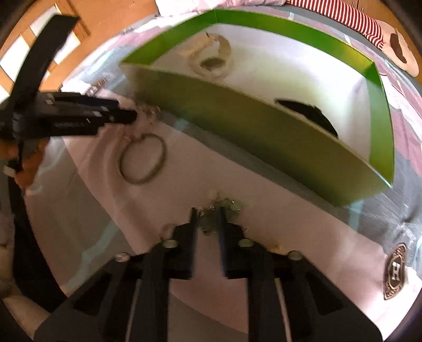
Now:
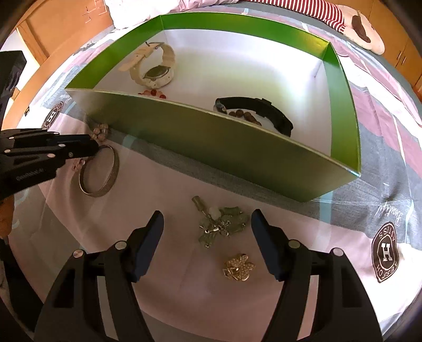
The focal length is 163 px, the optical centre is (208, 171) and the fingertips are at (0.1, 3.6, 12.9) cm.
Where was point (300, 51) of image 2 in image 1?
[344, 64]
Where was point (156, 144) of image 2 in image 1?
[209, 130]
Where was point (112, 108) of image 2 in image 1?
[167, 89]
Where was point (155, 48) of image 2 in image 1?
[214, 39]
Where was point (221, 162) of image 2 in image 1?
[272, 156]
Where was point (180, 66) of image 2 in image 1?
[234, 61]
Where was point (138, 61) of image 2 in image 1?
[198, 49]
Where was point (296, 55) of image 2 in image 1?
[341, 67]
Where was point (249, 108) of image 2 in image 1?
[301, 112]
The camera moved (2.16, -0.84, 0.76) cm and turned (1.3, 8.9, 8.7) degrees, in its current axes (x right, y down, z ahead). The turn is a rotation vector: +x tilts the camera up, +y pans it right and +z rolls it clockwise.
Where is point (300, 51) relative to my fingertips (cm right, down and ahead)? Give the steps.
In image 1: (344, 64)
Lens distortion: too large to triangulate
Depth by eye ~ 15.2 cm
Right of the camera ~ 12.9 cm
Down from the camera ~ -16.8 cm
From the fingertips = (right, down, depth) - fingertips = (12.9, -16.8, 15.2) - (0.1, 3.6, 12.9) = (12.8, -20.4, 2.3) cm
Between the fingers? no
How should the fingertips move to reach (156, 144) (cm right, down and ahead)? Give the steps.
In image 1: (209, 130)
Lens distortion: too large to triangulate
Depth by eye ~ 14.9 cm
Right of the camera ~ -4.9 cm
Down from the camera ~ -2.6 cm
From the fingertips = (right, down, depth) - fingertips = (-4.9, -2.6, 14.9) - (0.1, 3.6, 12.9) = (-5.0, -6.2, 2.0) cm
Between the fingers? no
